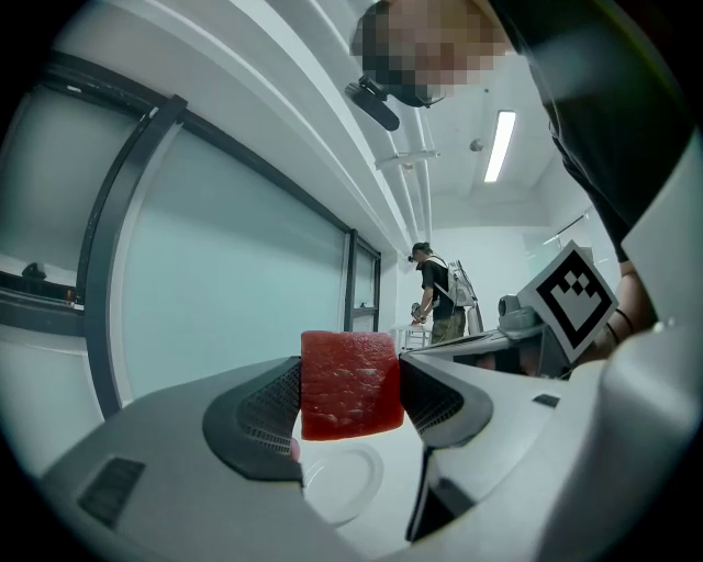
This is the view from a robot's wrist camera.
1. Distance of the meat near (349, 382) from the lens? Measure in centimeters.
8.2 cm.
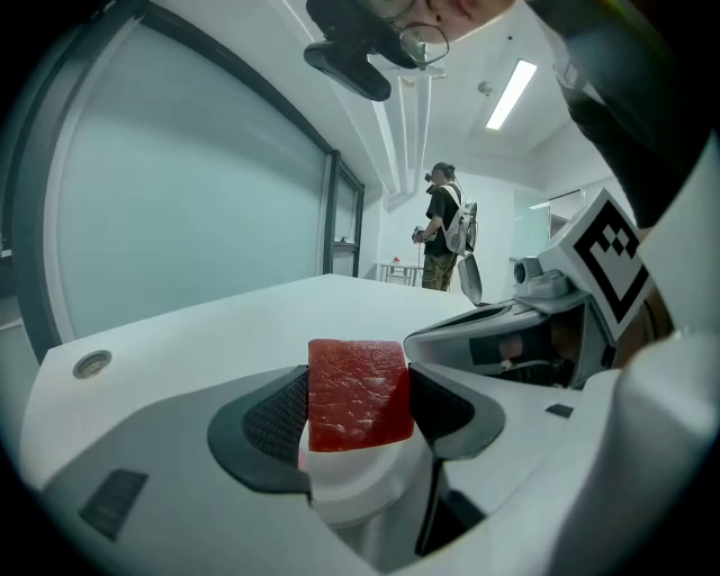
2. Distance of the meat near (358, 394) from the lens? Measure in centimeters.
8.1 cm.
